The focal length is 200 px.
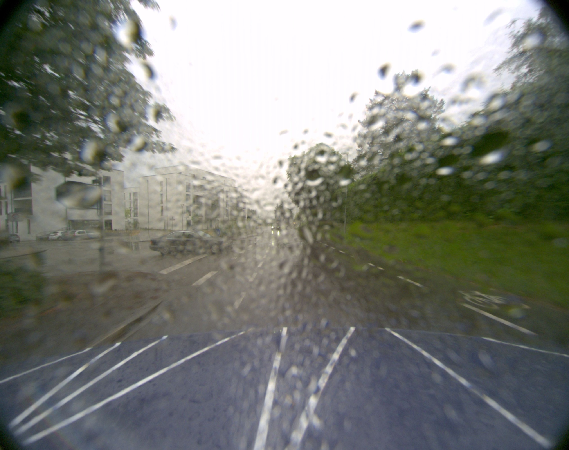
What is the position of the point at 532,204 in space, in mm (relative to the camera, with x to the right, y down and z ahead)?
(7496, -686, 6063)

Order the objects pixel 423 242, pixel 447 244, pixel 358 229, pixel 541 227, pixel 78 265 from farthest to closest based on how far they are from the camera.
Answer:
pixel 358 229 → pixel 78 265 → pixel 423 242 → pixel 447 244 → pixel 541 227

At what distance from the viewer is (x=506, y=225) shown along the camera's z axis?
7296mm

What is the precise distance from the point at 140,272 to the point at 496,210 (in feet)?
45.4

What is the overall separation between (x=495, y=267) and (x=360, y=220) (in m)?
14.2

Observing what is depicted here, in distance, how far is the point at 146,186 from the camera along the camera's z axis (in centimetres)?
4997

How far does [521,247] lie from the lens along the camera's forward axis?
5852 mm

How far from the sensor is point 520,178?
6.81 meters

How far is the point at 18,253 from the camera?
574 inches

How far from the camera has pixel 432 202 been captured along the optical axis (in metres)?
10.4

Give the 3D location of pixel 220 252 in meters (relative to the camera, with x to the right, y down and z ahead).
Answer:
(-3.69, 1.42, 11.27)

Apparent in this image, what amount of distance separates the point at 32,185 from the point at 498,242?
1204cm

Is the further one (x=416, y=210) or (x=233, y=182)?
(x=233, y=182)

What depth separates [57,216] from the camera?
116 feet

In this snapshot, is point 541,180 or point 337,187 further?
point 337,187

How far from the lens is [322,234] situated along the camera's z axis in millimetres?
25906

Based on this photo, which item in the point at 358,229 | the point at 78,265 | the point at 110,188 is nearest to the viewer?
the point at 78,265

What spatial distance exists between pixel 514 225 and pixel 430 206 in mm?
3713

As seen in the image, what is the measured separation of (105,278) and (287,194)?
31.1 m

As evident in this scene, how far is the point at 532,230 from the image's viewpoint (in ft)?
21.2

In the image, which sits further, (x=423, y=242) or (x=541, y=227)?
(x=423, y=242)

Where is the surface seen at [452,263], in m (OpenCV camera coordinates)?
(5.35, 1.16, 6.39)

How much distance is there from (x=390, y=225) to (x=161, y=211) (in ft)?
167
